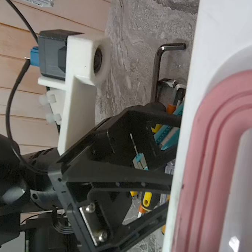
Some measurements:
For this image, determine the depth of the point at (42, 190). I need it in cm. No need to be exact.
roughly 22 centimetres
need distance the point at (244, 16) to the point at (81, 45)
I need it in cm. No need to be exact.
roughly 11 centimetres
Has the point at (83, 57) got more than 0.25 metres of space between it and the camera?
no
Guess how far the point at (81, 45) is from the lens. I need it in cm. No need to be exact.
roughly 17 centimetres
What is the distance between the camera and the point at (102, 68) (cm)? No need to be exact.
roughly 19 centimetres
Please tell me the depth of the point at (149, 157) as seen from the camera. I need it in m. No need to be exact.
roughly 0.26 metres
